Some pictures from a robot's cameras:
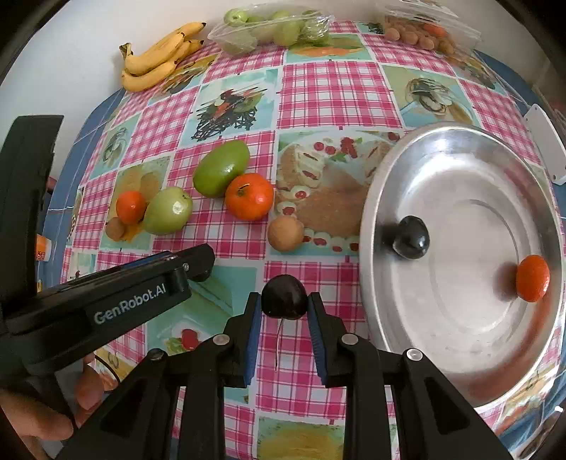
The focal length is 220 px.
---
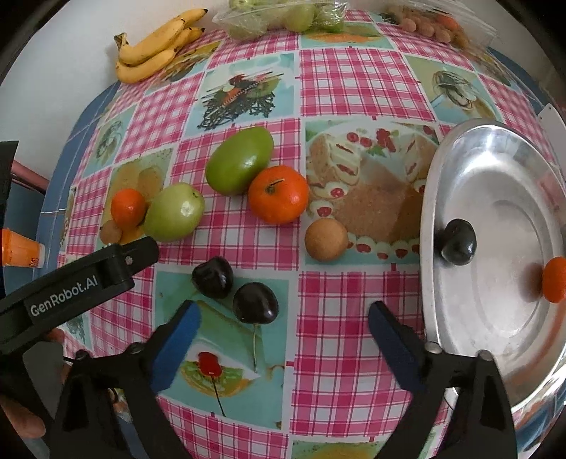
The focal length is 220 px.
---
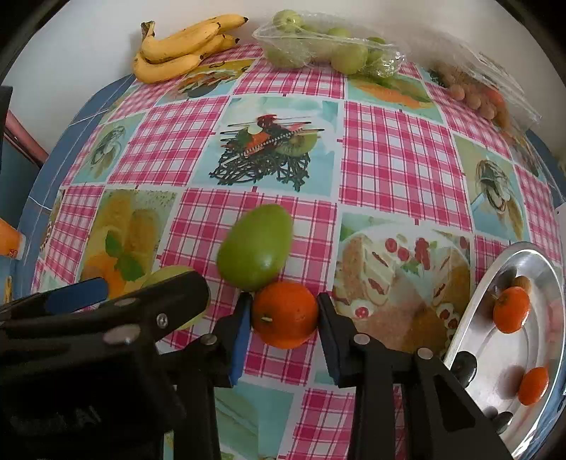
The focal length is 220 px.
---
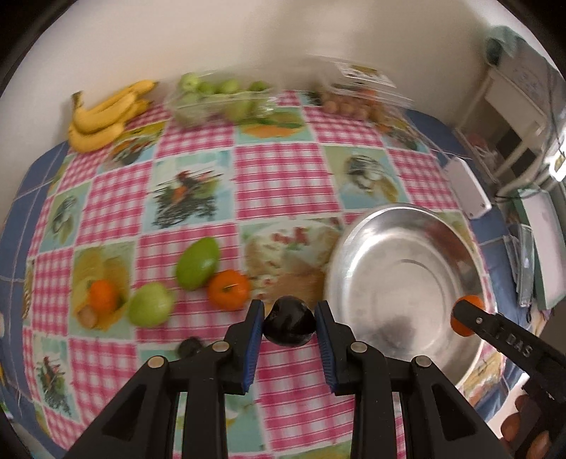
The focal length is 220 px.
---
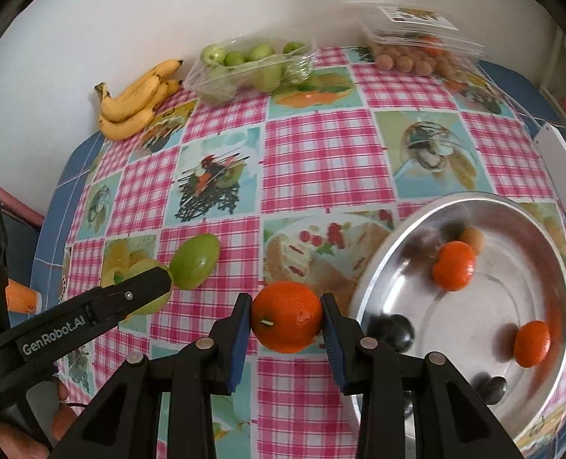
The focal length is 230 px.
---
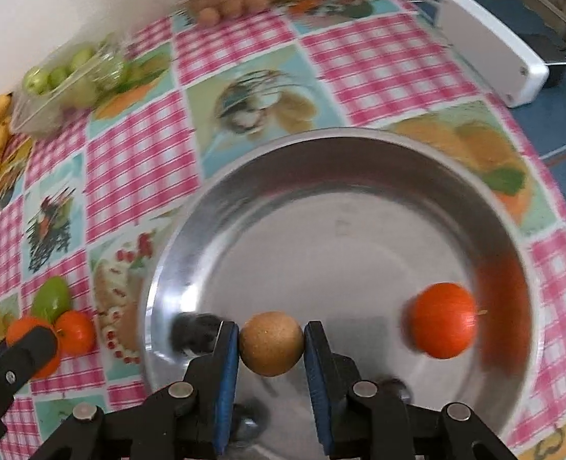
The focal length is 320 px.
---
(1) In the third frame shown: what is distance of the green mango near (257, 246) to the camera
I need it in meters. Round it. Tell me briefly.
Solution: About 0.11 m from the camera.
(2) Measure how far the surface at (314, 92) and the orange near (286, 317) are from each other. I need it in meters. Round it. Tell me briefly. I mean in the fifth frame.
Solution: About 0.27 m apart.
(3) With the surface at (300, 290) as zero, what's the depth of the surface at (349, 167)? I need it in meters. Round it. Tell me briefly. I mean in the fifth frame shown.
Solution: Around 0.10 m, I think.
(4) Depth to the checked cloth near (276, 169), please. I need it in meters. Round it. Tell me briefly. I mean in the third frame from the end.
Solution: 0.27 m from the camera.
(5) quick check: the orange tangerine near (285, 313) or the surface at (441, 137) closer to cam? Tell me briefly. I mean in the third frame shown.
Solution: The orange tangerine near (285, 313) is in front.
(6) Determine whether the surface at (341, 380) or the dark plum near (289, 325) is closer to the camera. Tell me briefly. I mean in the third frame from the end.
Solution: The surface at (341, 380) is nearer the lens.
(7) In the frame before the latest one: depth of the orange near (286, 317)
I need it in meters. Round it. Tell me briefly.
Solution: Approximately 0.10 m.
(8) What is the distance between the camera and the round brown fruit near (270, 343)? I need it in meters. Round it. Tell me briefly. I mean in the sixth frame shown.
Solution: Estimated at 0.11 m.
